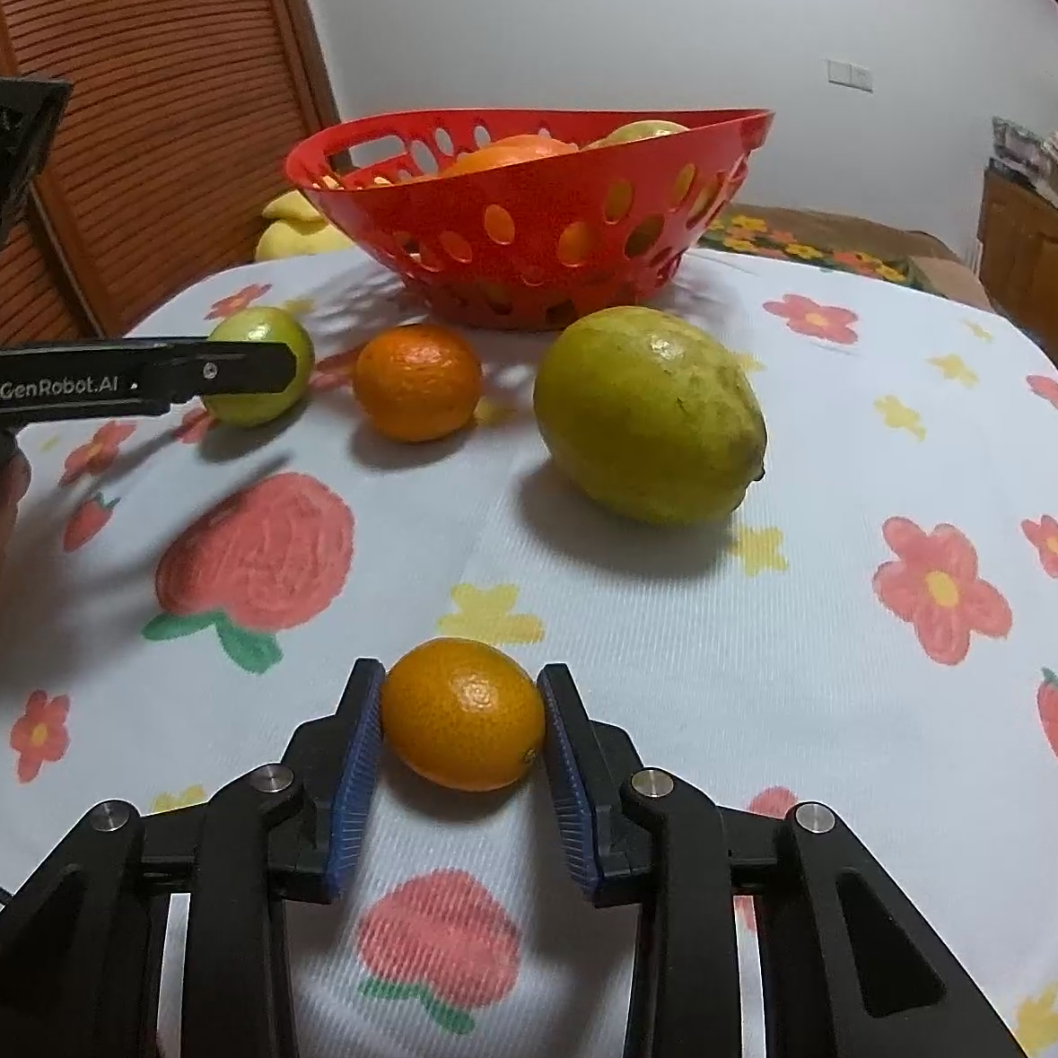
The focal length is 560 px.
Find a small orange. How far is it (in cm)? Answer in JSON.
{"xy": [463, 715], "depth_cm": 10.1}
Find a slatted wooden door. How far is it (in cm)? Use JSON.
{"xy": [116, 118], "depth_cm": 55.9}
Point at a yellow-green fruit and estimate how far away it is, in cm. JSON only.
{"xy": [650, 415], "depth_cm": 12.6}
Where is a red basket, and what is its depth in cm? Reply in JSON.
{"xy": [537, 235], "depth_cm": 17.4}
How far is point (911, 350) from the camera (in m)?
0.200
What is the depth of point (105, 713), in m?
0.143
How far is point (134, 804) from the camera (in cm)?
12.2
